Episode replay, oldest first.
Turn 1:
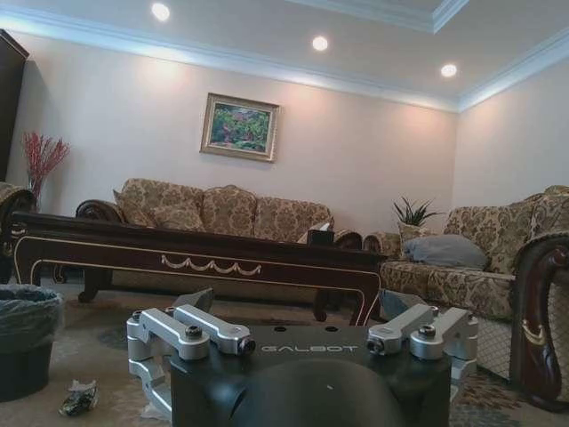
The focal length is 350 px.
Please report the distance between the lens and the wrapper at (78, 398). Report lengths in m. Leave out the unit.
0.86
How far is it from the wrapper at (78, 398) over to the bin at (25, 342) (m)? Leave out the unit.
0.21
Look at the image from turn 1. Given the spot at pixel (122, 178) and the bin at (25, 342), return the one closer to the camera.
bin at (25, 342)
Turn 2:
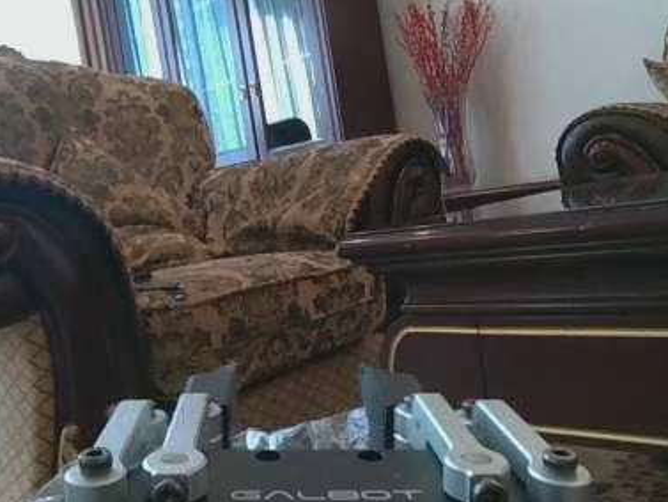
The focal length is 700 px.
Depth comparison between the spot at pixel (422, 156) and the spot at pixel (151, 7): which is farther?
spot at pixel (151, 7)
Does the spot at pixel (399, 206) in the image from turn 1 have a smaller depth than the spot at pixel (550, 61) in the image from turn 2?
no
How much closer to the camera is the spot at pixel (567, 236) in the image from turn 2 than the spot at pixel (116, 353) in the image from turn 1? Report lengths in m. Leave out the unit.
0.73
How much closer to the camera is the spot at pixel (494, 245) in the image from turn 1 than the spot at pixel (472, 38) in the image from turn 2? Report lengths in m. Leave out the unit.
0.44
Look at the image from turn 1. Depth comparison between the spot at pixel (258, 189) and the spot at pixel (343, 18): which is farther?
spot at pixel (258, 189)
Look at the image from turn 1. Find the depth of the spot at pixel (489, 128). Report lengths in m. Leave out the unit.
3.50
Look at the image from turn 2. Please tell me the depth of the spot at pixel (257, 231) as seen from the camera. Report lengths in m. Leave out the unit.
1.53
